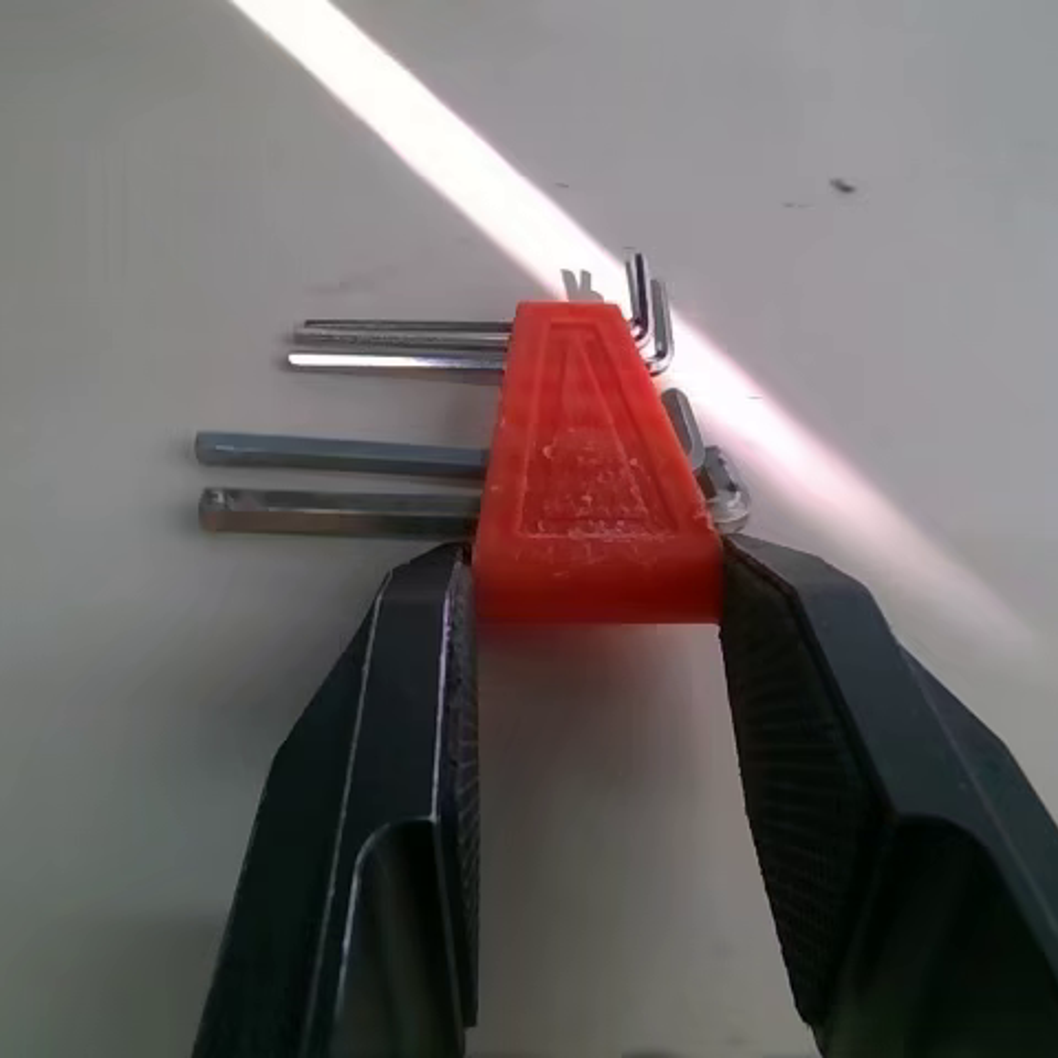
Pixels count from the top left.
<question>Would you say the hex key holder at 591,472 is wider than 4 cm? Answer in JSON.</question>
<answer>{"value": false}</answer>
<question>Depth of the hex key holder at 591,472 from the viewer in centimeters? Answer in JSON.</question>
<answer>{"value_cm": 9.8}</answer>
